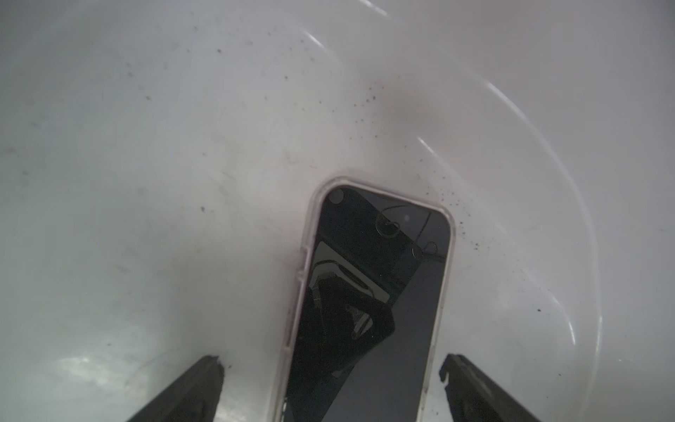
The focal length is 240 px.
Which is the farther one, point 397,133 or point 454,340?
point 454,340

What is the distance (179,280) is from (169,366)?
3.1 centimetres

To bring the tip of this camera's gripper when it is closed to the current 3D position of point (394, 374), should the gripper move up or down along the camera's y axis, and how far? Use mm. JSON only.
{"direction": "down", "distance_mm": 23}

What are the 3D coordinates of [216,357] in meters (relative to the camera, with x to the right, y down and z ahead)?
(-0.047, 0.050, 0.095)

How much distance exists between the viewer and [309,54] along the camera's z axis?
0.10 meters

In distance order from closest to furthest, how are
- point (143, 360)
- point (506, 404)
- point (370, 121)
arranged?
point (506, 404)
point (143, 360)
point (370, 121)

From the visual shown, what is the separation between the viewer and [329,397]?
11.2 centimetres

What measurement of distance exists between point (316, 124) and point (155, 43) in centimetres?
6.3

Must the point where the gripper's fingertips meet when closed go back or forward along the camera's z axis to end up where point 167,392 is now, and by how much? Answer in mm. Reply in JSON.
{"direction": "back", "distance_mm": 25}

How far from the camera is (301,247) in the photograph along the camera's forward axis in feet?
0.35

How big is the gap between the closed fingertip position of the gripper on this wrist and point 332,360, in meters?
0.02

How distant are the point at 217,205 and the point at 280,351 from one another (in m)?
0.07

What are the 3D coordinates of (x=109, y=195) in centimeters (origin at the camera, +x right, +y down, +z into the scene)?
(-7.8, -0.9, 8.2)

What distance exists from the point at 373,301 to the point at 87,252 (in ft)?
0.37

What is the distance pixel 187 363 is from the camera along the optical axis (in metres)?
0.09

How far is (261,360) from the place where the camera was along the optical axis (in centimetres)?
10.4

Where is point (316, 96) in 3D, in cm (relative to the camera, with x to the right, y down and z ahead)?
(-0.8, -5.2, 10.4)

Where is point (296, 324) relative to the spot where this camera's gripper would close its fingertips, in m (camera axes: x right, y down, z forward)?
(-0.017, -0.008, 0.012)

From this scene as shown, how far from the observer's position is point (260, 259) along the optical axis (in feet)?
0.33

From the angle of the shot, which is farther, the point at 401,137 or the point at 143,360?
the point at 401,137

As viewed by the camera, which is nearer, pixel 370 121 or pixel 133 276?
pixel 133 276

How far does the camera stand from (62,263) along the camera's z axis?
7.9cm

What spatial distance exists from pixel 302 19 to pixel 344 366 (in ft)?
0.48

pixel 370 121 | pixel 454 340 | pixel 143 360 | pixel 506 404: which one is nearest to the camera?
pixel 506 404

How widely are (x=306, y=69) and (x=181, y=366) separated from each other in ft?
0.41

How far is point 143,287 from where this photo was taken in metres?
0.09

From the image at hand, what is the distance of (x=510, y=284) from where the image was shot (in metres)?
0.15
